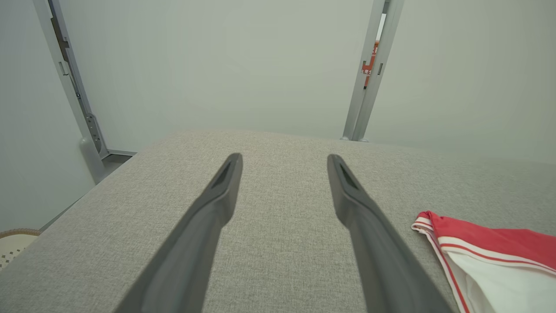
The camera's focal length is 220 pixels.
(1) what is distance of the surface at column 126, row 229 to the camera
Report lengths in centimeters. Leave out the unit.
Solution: 23.9
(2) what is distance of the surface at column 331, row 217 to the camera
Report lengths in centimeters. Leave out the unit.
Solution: 26.1
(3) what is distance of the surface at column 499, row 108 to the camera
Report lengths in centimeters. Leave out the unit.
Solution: 67.1
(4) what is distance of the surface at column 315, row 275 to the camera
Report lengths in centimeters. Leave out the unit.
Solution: 20.4
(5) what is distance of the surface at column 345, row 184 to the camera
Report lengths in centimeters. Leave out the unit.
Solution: 8.5
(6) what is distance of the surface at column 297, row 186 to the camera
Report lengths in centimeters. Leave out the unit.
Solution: 30.6
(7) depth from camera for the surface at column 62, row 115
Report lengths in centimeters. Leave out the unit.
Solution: 56.4
